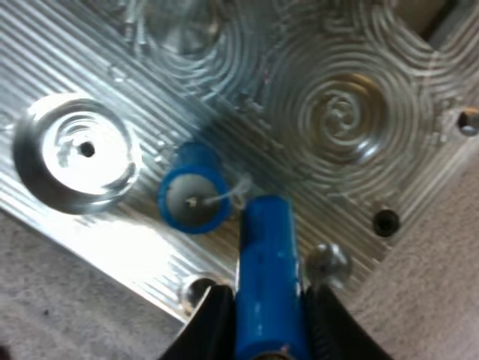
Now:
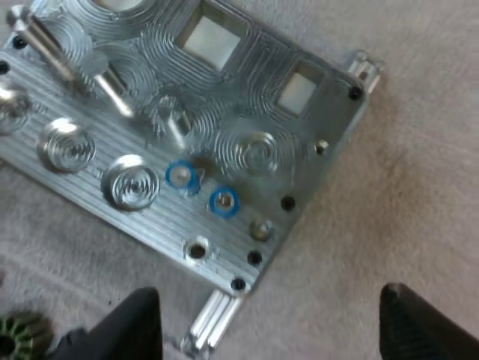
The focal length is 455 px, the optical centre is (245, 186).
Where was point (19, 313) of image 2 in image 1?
out of view
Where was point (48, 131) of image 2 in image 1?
out of view
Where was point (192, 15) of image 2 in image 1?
out of view
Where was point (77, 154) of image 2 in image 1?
out of view
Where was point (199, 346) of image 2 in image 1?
out of view
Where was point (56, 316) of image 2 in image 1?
out of view
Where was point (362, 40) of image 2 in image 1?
out of view
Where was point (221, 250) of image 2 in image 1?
hidden
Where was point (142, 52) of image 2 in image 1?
out of view
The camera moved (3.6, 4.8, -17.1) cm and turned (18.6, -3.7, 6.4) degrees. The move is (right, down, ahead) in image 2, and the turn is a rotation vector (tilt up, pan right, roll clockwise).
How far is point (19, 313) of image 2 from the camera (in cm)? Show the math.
In image 1: out of view, so can't triangulate
Estimated depth ≈ 36.1 cm
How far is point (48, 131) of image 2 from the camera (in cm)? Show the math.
In image 1: out of view, so can't triangulate
Estimated depth ≈ 32.8 cm
